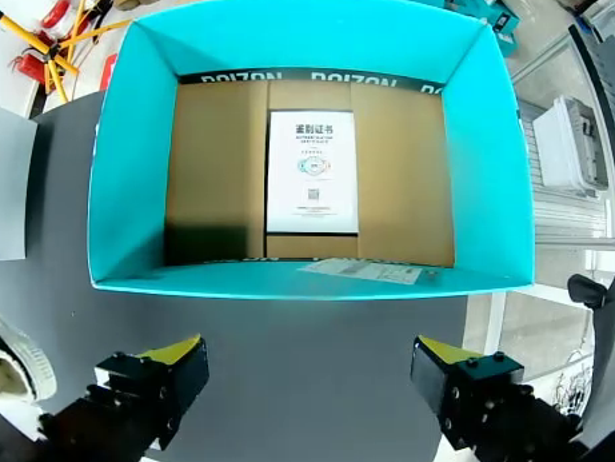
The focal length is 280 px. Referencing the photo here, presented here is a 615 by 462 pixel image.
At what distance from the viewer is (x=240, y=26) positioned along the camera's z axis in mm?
244

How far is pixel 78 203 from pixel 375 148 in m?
0.475

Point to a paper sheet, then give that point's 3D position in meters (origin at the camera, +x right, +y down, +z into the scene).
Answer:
(312, 168), at (0.007, -0.079, 0.352)

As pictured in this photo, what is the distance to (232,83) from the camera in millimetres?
353

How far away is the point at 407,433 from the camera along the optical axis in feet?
1.112

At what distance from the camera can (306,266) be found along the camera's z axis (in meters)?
0.300

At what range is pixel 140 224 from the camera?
0.282 meters

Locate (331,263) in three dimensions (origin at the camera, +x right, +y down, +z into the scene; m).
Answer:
(0.027, 0.037, 0.316)

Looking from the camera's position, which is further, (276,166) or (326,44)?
(276,166)

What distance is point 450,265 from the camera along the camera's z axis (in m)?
0.337

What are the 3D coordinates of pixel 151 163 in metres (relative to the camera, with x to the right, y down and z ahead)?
(-0.192, -0.085, 0.303)

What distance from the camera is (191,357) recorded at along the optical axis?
9.5 centimetres

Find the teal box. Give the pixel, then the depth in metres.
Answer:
(123, 179), 0.244 metres

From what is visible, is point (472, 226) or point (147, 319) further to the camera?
point (147, 319)

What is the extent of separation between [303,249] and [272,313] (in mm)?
91

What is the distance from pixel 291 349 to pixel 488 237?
0.278m

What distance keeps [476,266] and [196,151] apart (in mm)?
383

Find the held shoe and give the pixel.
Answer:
(0,359)

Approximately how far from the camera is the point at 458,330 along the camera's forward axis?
0.343 m
